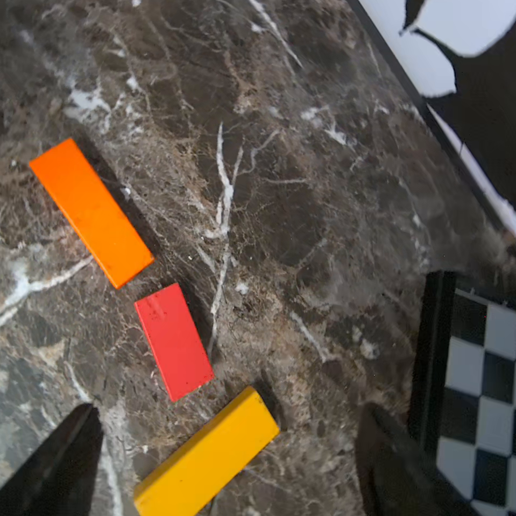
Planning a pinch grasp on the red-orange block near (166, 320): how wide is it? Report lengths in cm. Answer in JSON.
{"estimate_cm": 2.9}
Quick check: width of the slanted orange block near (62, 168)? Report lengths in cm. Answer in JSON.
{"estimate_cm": 2.8}
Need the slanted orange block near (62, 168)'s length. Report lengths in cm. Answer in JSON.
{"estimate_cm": 8.9}
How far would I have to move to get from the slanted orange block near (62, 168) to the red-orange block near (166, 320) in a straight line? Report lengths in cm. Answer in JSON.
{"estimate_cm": 10.8}
